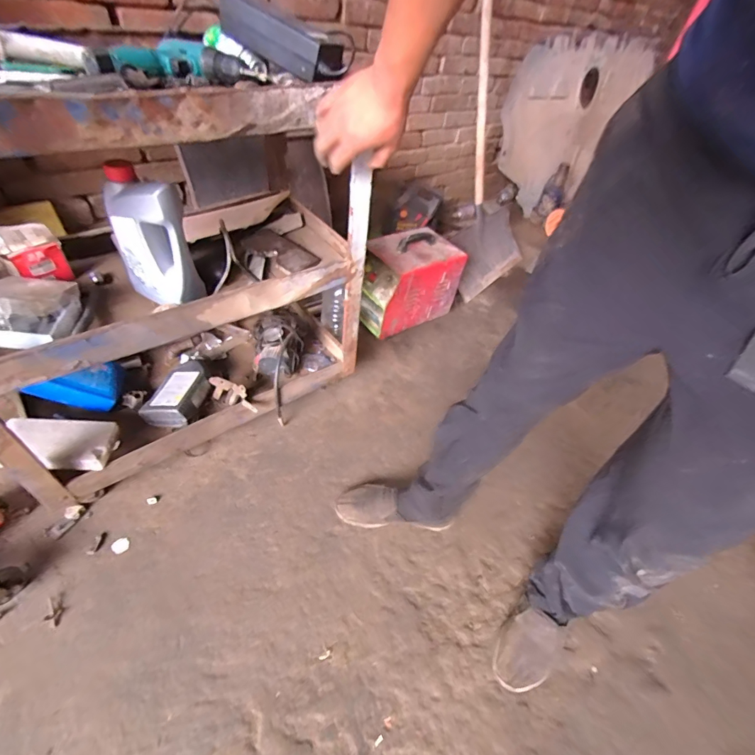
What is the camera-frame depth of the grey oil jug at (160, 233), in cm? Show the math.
Edges: (129, 162), (168, 306)
Actual span across the view: about 24.8 cm
Span in pixels = sqrt((168 - 129)^2 + (306 - 162)^2) = 149 px
Focal length: about 410 px
Distance from the camera = focal length * actual span / span in pixels = 410 * 24.8 / 149 = 68.2 cm
